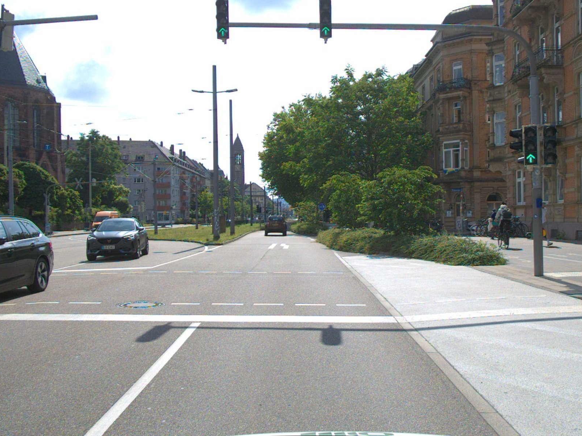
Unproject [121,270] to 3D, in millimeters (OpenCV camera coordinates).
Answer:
(-4801, 1430, 16877)

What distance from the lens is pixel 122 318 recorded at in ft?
28.3

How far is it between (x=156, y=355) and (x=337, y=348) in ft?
6.67

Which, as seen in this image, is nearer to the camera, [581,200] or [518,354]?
[518,354]

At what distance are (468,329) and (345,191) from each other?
24.5m

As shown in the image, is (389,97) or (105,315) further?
(389,97)

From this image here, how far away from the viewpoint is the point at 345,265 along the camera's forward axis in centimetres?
1844

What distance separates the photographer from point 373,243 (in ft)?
77.7

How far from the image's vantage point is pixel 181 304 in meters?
10.0

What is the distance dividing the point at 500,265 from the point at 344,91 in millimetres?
40729

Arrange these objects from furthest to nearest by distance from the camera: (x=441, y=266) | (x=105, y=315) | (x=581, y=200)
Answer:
(x=581, y=200)
(x=441, y=266)
(x=105, y=315)

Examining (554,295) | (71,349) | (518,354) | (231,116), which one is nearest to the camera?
(518,354)

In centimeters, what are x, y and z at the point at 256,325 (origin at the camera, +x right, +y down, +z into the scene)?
(-47, 140, 810)

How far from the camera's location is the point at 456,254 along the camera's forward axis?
16951mm

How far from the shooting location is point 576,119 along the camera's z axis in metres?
26.7

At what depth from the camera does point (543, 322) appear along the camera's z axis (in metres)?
7.64

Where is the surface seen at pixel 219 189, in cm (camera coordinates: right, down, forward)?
(-421, -159, 3464)

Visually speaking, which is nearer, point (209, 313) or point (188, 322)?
point (188, 322)

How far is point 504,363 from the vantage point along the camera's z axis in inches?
231

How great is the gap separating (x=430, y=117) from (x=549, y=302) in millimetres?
50816

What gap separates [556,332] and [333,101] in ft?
153

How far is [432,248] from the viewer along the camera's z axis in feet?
61.9

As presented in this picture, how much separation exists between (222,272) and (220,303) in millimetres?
5743
